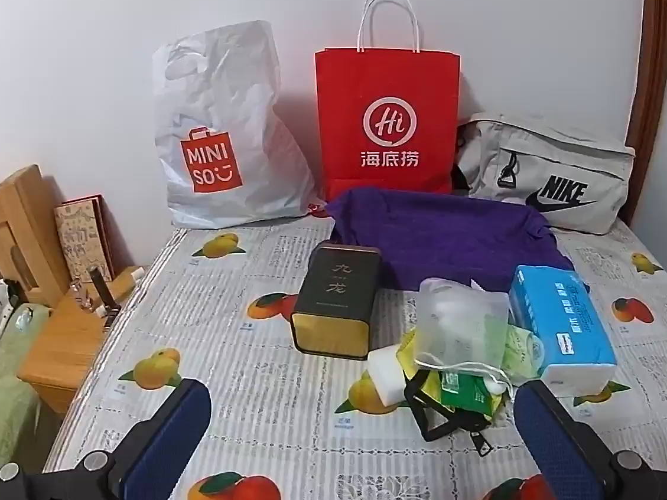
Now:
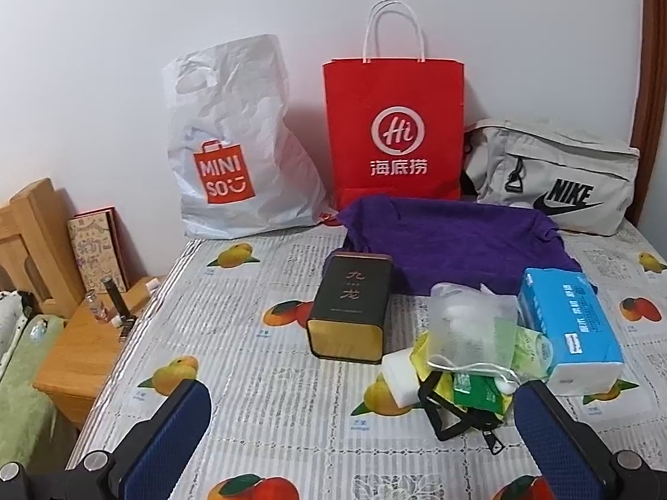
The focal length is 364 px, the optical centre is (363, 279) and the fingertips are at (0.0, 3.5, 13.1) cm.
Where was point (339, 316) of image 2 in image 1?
[324, 310]
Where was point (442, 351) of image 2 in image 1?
[430, 349]
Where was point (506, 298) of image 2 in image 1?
[496, 295]
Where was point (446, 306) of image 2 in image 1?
[436, 302]
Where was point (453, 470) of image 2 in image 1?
[439, 471]
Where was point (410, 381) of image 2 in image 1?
[397, 378]
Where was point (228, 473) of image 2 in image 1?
[209, 470]
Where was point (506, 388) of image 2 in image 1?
[495, 388]
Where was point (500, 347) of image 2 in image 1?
[490, 346]
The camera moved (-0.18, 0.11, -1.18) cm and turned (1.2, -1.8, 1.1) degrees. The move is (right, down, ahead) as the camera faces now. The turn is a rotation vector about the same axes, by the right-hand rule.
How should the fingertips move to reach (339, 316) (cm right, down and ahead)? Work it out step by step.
Match in image 1: (324, 310)
Lens distortion: small
Without the rotation = (324, 310) rotated by (-1.2, 1.8, -1.1) degrees = (336, 318)
Parallax in x = 336 - 339 = -3 px, too small to triangulate
Depth: about 36.6 cm
Right of the camera = (x - centre x) * depth / focal length = (339 - 363) * 36.6 / 364 = -2.4 cm
Down from the camera = (y - centre y) * depth / focal length = (316 - 279) * 36.6 / 364 = 3.7 cm
From the fingertips = (right, down, depth) - fingertips = (-2.4, 3.7, 36.6) - (0.0, 3.5, 13.1) = (-2.4, 0.2, 23.5) cm
Between the fingers? no
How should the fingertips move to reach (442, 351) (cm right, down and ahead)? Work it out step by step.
Match in image 1: (430, 349)
Lens distortion: small
Without the rotation = (430, 349) rotated by (-1.2, 1.8, -1.1) degrees = (444, 356)
Parallax in y = 356 - 351 = 5 px, too small to triangulate
Depth: about 32.3 cm
Right of the camera: about 7.2 cm
Down from the camera: about 6.6 cm
From the fingertips = (right, down, depth) - fingertips = (7.2, 6.6, 32.3) - (0.0, 3.5, 13.1) = (7.2, 3.1, 19.2) cm
Between the fingers? no
